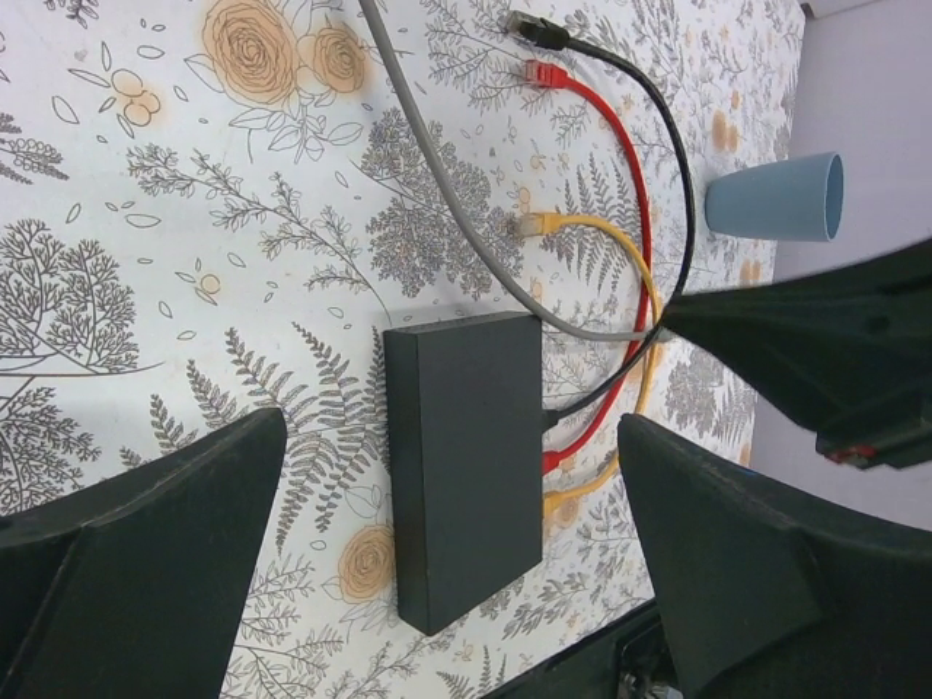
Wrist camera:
**Question:** Which side would I find the red plug at (542, 73) on relative to my fingers, left or right?
1) right 2) left
**Answer:** 1

**Question:** What is the projected distance from the fingertips to the red plug at (542, 73) along the approach direction?
1) 172mm 2) 426mm 3) 109mm 4) 271mm
**Answer:** 4

